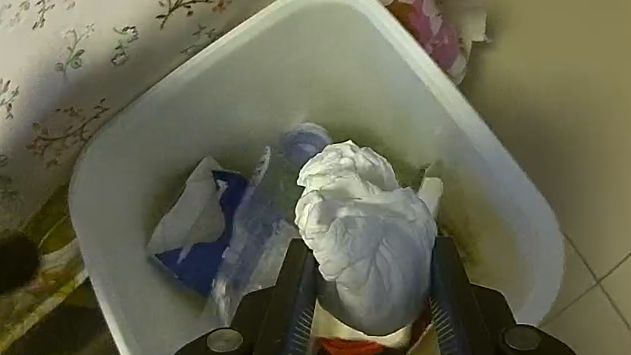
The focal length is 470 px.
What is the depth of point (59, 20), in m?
0.23
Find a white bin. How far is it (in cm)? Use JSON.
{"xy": [326, 56], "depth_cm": 30.4}
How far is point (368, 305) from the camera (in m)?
0.11
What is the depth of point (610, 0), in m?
0.52
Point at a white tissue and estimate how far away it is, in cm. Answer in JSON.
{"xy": [368, 230], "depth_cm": 10.9}
